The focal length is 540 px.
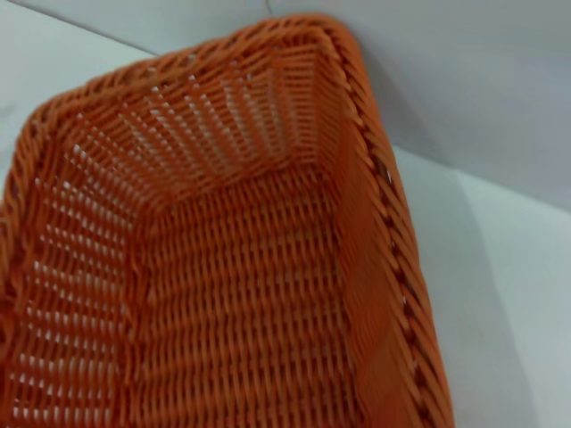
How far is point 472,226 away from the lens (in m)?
0.298

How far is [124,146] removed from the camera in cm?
33.8

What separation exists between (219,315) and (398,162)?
0.142 m

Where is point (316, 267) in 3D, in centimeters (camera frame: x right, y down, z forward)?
(1.4, 3.0, 31.4)

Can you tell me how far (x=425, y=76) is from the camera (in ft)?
0.876

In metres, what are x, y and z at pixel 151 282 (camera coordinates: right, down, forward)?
(-0.088, 0.042, 0.340)

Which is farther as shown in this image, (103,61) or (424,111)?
(103,61)

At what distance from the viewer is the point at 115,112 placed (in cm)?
31.9

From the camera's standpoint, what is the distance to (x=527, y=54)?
8.52 inches

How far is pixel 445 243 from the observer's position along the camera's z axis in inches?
11.72

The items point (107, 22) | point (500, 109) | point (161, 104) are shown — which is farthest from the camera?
point (107, 22)

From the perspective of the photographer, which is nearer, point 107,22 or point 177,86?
point 177,86

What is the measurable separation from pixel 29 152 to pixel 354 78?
0.188 m

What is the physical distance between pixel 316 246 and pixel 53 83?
1.031 feet

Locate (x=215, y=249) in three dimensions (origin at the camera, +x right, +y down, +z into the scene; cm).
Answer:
(-4.8, 2.1, 33.8)

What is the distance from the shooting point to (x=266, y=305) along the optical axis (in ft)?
1.010

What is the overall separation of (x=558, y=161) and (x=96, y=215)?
0.863 feet

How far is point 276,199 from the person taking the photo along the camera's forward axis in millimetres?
343

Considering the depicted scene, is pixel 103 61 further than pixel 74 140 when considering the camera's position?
Yes

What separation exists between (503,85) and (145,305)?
0.765 feet

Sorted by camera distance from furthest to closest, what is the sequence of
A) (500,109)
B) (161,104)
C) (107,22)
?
1. (107,22)
2. (161,104)
3. (500,109)

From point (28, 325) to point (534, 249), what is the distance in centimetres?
26.5

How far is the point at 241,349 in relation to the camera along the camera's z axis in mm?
296
